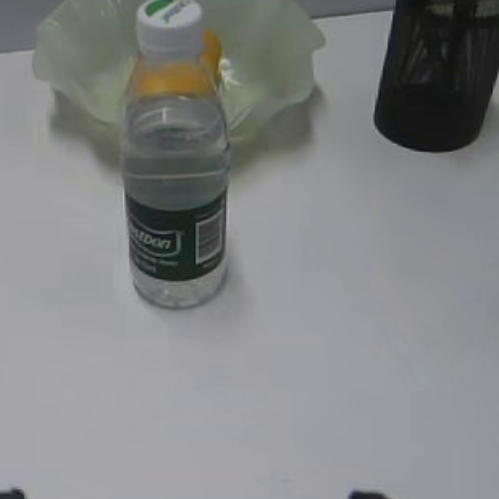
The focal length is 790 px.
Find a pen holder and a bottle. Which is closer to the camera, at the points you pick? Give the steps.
Pen holder: pixel (452, 21), depth ≈ 51.1 cm
Bottle: pixel (173, 126), depth ≈ 39.4 cm
Depths: 39.4 < 51.1
Closer: bottle
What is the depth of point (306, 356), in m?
0.451
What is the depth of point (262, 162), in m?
0.574
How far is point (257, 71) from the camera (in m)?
0.631
